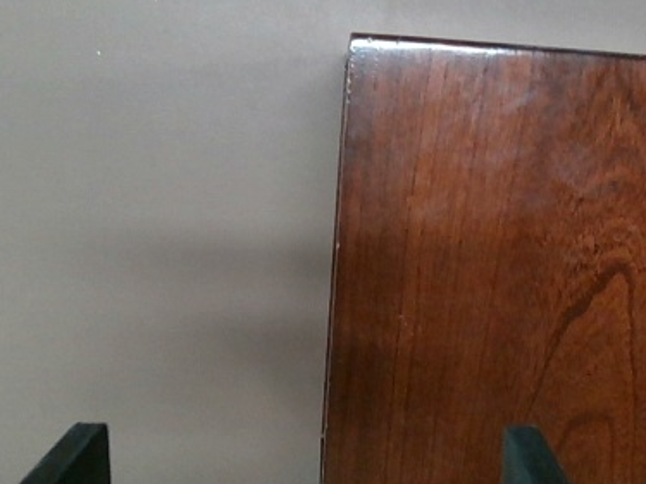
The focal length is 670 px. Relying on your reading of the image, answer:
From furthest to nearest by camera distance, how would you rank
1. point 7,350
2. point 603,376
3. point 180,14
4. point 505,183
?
point 7,350 → point 180,14 → point 603,376 → point 505,183

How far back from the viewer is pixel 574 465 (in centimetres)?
38.9

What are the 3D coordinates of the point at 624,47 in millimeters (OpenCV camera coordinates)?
(253, -164, 539)

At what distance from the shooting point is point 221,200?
22.30 inches

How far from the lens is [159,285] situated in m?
0.58

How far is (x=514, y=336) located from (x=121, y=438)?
392 millimetres

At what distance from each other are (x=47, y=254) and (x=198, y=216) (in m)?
0.13

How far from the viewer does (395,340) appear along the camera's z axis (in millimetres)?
372

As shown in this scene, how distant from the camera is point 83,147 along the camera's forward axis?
1.829 feet

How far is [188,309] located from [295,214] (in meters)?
0.12

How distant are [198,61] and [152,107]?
0.06 metres

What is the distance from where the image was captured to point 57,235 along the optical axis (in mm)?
573

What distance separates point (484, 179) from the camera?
1.158ft

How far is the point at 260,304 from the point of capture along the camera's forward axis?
1.920ft

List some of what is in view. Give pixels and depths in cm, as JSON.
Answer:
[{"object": "box", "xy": [552, 291], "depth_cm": 36.7}]

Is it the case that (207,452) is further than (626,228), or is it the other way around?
(207,452)

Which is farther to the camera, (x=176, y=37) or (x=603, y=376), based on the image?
(x=176, y=37)

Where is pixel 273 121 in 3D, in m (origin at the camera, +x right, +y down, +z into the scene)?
(-0.041, -0.101, 0.553)
